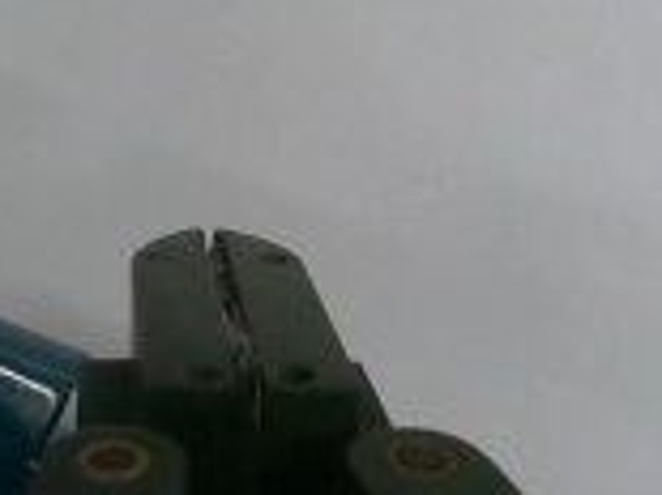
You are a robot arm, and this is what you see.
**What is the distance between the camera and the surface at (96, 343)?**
6.0 in

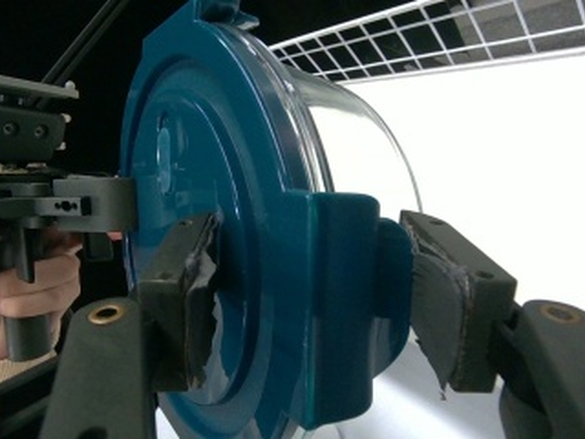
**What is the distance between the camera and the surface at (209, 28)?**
3.8 in

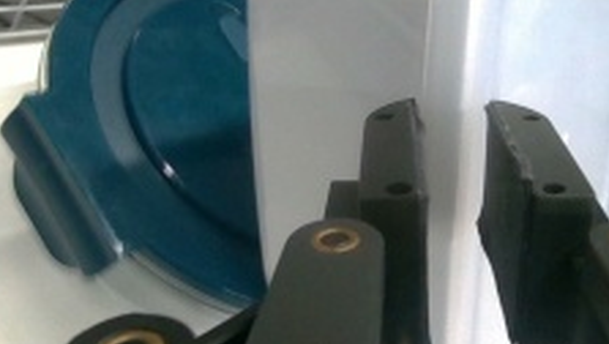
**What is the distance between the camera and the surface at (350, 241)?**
3.1 in

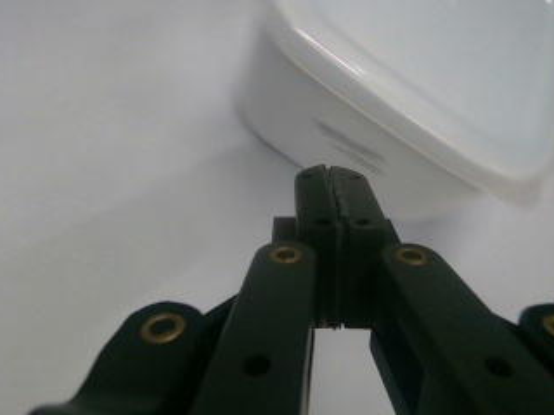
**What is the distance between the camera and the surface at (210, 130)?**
6.1 in

